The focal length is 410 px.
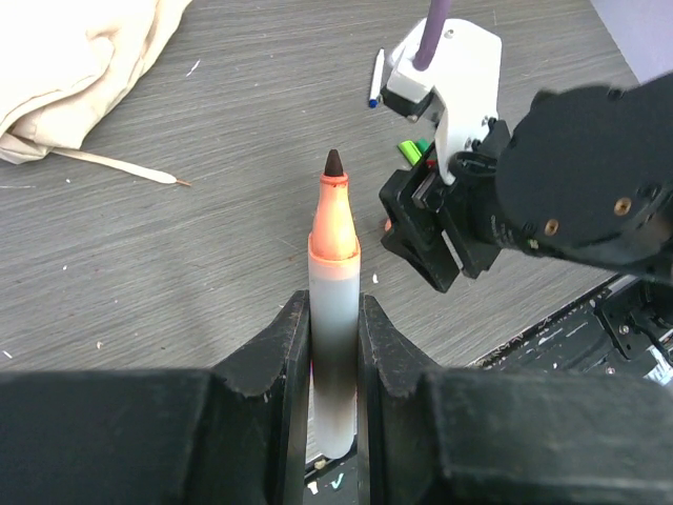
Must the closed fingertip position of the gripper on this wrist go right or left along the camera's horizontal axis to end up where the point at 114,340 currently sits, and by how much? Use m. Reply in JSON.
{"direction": "left", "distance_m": 0.167}

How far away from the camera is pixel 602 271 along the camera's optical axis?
50.3cm

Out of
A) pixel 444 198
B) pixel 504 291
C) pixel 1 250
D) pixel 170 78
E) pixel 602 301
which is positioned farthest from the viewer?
pixel 602 301

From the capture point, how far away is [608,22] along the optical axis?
2.256 ft

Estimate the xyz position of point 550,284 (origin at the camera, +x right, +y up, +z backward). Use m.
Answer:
(0.246, -0.035, -0.471)

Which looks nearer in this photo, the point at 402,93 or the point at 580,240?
the point at 580,240

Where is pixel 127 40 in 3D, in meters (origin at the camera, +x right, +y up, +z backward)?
(-0.178, 0.182, -0.346)

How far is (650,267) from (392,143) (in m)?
0.310

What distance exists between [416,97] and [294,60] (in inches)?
11.25

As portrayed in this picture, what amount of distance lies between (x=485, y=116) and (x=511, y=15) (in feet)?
1.591

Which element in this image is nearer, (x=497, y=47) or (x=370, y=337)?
(x=370, y=337)

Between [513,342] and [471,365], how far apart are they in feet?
0.198

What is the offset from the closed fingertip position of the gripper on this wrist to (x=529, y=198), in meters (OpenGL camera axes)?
(0.077, 0.039, -0.010)

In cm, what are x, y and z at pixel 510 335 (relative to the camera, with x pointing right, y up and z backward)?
(18.3, -8.5, -43.3)

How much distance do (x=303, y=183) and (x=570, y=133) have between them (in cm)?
28.2

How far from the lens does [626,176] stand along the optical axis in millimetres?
133

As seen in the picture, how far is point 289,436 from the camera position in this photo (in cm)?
7.1

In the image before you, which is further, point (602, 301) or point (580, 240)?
point (602, 301)

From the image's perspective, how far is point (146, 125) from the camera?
366 millimetres

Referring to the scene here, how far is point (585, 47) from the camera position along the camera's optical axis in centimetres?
63.6

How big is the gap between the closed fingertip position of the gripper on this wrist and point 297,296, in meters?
0.017

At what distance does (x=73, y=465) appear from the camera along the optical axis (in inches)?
1.18

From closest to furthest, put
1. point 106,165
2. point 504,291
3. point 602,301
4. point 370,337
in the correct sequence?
point 370,337 → point 106,165 → point 504,291 → point 602,301

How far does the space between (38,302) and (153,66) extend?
23.3cm

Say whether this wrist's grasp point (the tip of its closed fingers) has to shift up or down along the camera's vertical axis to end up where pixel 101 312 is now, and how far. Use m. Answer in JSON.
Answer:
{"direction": "down", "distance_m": 0.028}

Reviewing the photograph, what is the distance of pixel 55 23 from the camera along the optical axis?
317 mm

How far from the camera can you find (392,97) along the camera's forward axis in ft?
0.694
